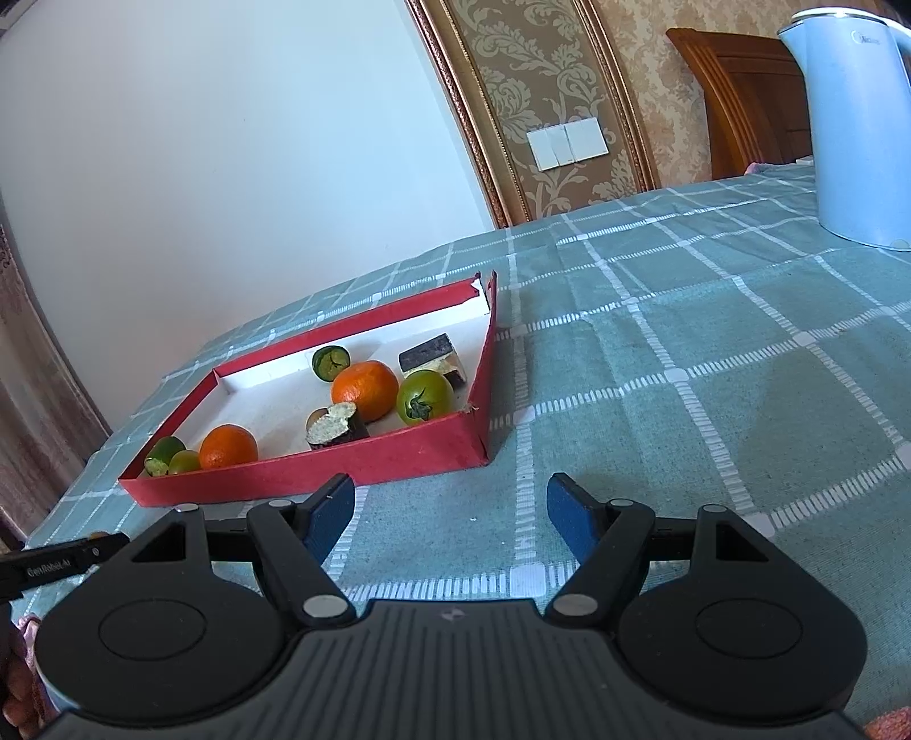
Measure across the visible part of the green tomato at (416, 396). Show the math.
Physical size ~ 3.2 cm
Opposite edges: (395, 403), (451, 387)
Size in pixels = sqrt((451 - 395)**2 + (403 - 387)**2) = 58 px
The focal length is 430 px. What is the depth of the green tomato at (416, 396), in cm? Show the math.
Depth = focal length * physical size / size in pixels = 430 * 3.2 / 58 = 23.7 cm
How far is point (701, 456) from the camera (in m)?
0.155
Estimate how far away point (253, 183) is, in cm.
78.5
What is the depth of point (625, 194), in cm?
83.6
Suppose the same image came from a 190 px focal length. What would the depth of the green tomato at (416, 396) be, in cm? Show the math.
Depth = focal length * physical size / size in pixels = 190 * 3.2 / 58 = 10.5 cm
